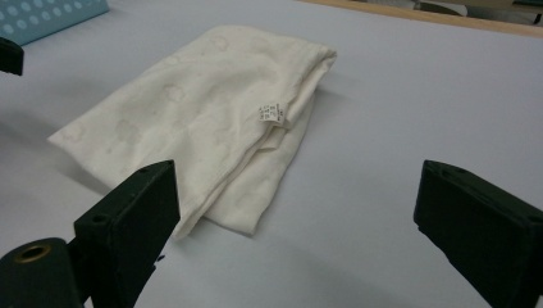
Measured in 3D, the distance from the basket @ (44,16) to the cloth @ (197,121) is 30.7 cm.
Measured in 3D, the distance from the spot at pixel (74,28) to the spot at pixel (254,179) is 37.1 cm.
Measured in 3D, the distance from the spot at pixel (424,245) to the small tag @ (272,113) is 12.5 cm.
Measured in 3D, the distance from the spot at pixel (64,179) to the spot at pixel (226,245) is 13.0 cm.
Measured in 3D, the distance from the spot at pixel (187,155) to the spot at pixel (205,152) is 1.3 cm.
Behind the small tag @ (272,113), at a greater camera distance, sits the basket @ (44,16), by 14.8 cm.
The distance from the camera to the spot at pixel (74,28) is 37.7 cm.
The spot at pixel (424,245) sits 14.7 cm from the camera.
